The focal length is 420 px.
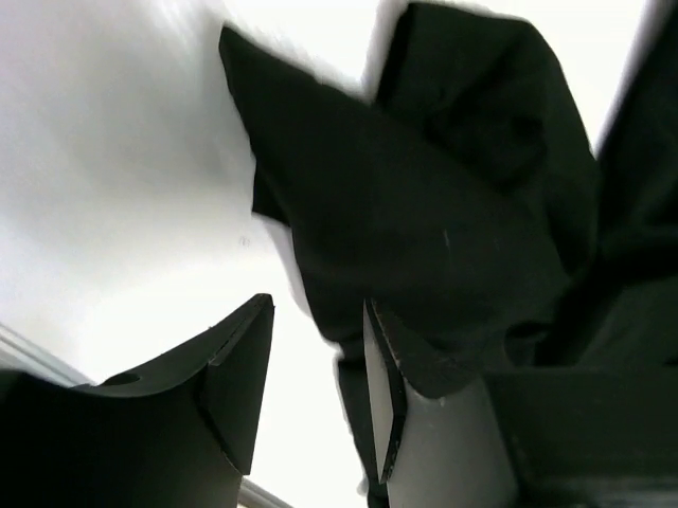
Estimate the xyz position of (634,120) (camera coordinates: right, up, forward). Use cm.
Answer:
(14.8, 6.7, 20.1)

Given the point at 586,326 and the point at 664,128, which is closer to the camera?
the point at 664,128

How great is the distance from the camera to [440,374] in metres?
0.077

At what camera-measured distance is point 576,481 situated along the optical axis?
0.029 metres

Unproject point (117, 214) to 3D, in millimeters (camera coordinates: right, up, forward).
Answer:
(-97, 20, 188)

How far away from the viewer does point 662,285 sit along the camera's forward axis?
0.228 m

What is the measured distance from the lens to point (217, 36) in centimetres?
15.3

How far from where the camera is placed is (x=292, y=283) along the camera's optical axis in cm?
23.2

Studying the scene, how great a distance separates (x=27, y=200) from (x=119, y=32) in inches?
3.30

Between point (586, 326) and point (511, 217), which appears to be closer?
point (511, 217)

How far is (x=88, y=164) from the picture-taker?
172 millimetres

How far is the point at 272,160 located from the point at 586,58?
0.149 meters

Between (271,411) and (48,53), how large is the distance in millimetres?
250

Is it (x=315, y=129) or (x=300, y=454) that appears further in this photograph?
(x=300, y=454)

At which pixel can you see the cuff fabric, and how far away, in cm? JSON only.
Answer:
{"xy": [425, 200], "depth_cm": 16.2}

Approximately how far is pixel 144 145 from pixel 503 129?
0.477ft

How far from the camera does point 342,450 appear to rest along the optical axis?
36.2 centimetres

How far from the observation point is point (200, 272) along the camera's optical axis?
0.709 ft
